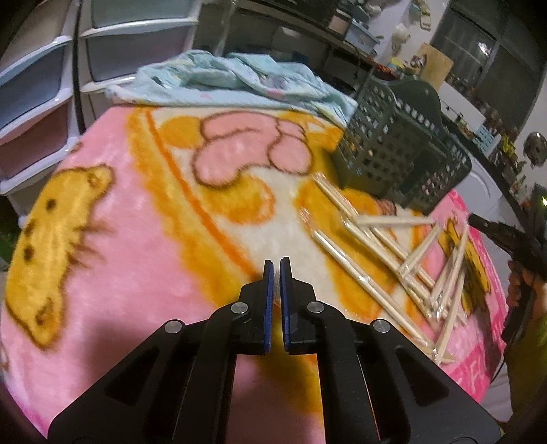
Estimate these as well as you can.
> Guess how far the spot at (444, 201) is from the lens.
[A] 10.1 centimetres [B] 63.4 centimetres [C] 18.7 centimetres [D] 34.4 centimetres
[D]
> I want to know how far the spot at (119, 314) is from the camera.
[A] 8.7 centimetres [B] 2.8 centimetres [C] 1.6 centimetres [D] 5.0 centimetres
[A]
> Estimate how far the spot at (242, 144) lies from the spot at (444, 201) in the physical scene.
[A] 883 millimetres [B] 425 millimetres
[B]
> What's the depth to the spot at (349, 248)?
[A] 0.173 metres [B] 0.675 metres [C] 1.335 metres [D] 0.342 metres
[A]
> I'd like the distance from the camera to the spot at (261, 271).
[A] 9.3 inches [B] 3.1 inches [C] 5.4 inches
[C]
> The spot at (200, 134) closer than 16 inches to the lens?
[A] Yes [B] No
[A]
